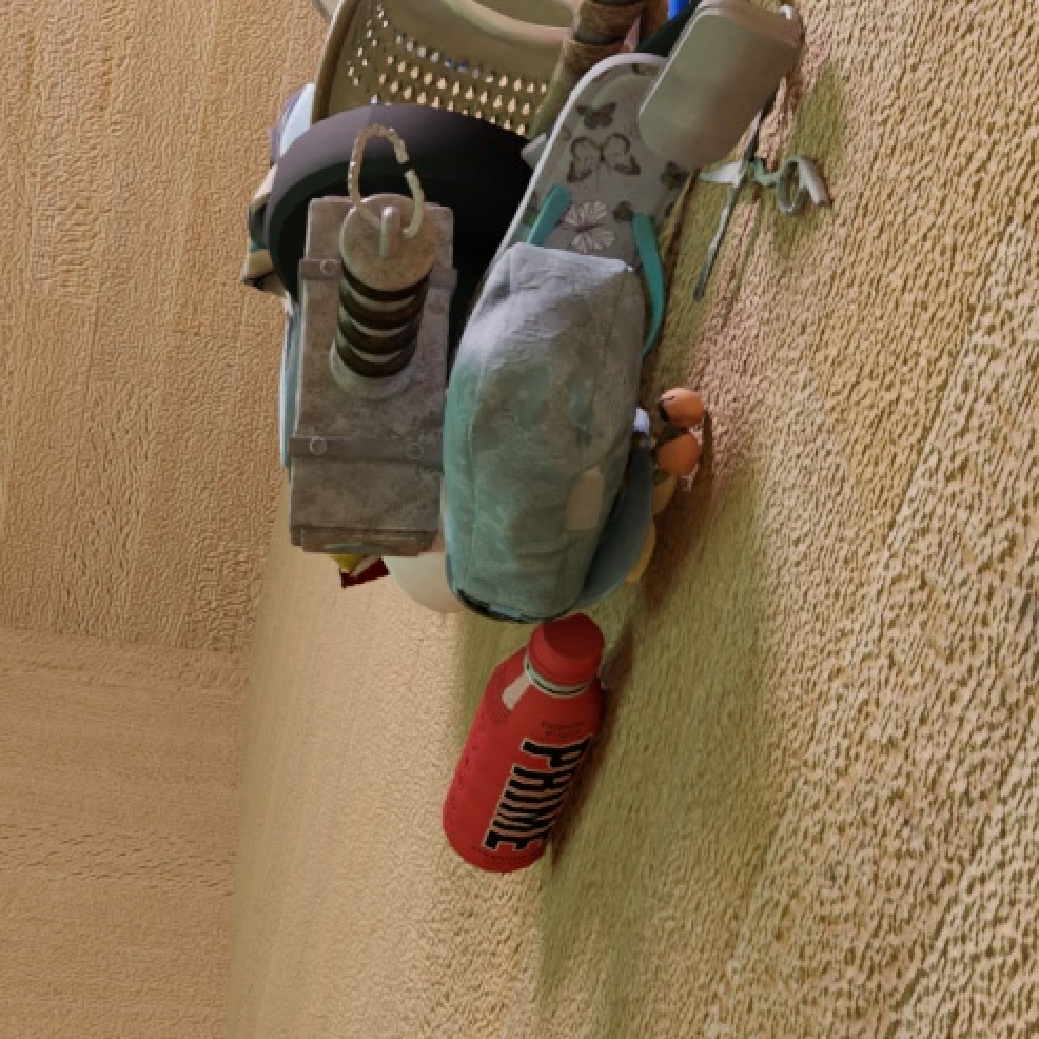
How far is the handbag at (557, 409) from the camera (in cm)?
89.6
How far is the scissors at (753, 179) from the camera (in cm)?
84.0
